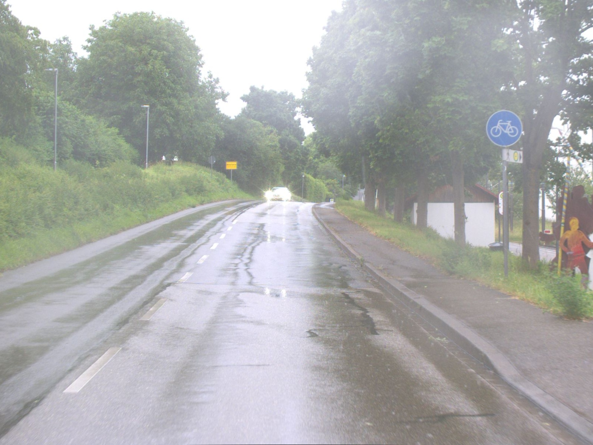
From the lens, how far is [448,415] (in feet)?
29.8

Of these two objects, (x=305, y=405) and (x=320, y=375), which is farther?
(x=320, y=375)

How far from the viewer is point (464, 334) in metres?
13.9

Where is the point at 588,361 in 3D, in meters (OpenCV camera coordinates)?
(2.64, 1.24, 11.50)

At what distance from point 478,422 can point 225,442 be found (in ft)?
6.38

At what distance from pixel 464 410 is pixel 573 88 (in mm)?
18005

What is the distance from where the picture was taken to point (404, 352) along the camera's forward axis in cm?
1325

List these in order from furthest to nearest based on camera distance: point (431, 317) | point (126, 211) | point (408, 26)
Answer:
1. point (126, 211)
2. point (408, 26)
3. point (431, 317)

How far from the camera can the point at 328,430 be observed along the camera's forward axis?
8.57 meters

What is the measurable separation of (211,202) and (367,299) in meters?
59.9

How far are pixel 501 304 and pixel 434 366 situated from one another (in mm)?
5548

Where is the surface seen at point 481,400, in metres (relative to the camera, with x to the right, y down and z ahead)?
(1.44, 1.38, 9.93)

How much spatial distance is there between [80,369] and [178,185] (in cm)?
6079

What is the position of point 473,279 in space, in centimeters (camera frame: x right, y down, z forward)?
(316, 100, 2266)

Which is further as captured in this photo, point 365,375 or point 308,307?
point 308,307

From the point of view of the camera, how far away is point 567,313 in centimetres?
1514

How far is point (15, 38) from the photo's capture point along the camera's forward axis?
5050cm

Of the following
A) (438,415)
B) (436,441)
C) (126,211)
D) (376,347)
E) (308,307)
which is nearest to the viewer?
(436,441)

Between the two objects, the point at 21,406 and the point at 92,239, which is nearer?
the point at 21,406

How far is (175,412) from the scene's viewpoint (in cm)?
922

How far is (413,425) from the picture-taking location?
8.67m

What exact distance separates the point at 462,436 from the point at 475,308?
823 cm

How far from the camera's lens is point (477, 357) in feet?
40.6
